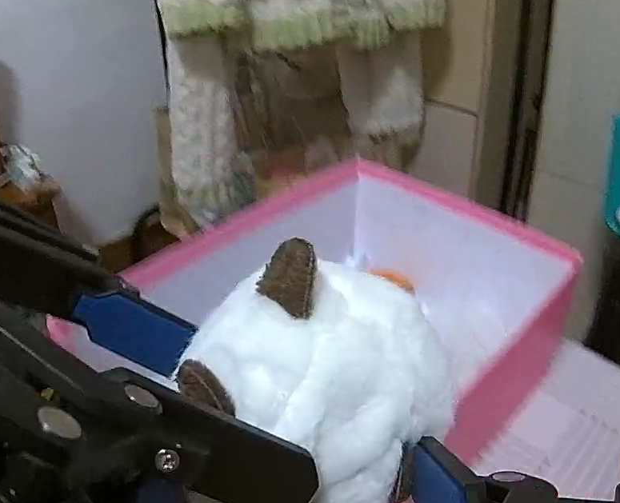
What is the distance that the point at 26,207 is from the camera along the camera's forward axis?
1.00m

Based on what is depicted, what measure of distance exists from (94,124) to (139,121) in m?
0.13

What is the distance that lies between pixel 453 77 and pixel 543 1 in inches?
11.95

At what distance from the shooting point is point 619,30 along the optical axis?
2.766 ft

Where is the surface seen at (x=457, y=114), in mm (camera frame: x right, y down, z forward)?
(315, -299, 1238)

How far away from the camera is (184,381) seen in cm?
14.1

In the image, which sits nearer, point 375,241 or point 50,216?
point 375,241

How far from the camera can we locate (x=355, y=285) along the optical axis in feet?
0.51

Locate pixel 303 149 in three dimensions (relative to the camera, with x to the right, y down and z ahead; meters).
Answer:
(-0.013, -0.222, 1.278)

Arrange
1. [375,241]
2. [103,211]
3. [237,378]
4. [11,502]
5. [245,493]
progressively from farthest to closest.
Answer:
[103,211] → [375,241] → [237,378] → [245,493] → [11,502]

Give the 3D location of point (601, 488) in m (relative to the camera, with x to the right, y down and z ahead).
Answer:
(0.191, 0.148, 0.331)

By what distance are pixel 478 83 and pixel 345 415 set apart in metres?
1.16

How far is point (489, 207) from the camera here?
1348 millimetres

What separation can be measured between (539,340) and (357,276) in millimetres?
239

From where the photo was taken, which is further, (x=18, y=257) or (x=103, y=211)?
(x=103, y=211)

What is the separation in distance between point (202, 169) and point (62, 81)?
0.58 metres

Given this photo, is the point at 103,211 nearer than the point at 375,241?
No

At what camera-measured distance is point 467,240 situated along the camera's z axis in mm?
425

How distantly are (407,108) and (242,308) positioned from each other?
1.16 meters

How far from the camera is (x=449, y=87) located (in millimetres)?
1224

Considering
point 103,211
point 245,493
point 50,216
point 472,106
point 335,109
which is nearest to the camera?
point 245,493

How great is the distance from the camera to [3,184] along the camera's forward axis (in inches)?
40.55

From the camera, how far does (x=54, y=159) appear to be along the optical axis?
4.550 ft
